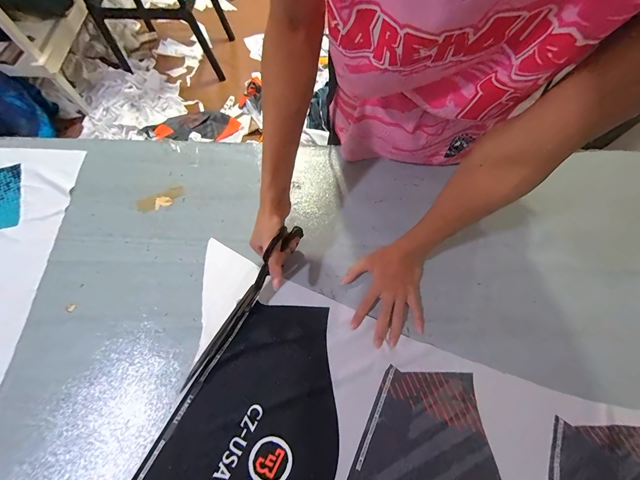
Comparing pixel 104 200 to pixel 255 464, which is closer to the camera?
pixel 255 464

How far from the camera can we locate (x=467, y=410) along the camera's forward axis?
45.4cm

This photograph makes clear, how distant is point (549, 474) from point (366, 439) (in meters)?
0.264

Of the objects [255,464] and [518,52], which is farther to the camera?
[255,464]

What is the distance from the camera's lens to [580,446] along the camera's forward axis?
1.408ft

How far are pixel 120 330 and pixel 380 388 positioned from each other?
16.74 inches

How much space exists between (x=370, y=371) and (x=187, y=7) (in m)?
1.737

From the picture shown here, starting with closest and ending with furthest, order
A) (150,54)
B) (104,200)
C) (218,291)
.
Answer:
(218,291) < (104,200) < (150,54)

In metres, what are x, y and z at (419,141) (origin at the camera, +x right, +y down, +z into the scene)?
(0.171, -0.168, 0.500)

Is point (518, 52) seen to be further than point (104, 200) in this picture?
No

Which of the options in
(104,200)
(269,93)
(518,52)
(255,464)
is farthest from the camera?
(104,200)

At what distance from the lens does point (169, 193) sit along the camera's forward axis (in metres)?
0.593

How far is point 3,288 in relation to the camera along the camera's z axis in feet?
1.752

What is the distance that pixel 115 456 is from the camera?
43.9 cm

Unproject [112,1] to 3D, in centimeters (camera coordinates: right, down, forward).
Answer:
(-124.7, -144.3, 181.1)

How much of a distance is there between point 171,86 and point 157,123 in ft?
0.908

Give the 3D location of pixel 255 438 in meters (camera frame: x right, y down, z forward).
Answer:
(-0.093, 0.290, 0.439)

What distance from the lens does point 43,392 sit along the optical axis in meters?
0.457

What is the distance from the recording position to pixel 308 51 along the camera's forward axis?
1.217 ft

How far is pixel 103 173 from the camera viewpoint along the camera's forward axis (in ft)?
2.009

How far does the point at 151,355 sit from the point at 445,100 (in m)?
0.551

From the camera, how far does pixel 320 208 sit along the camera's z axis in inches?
23.05

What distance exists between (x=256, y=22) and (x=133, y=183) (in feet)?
5.963
